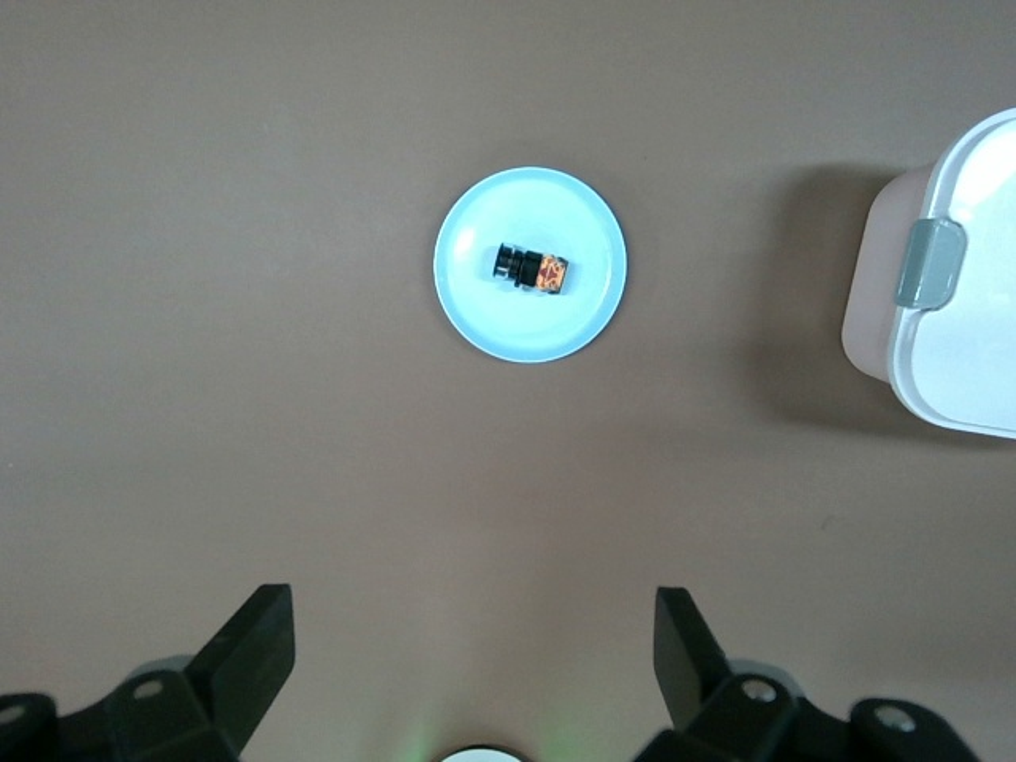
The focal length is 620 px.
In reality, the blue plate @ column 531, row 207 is 187 mm wide.
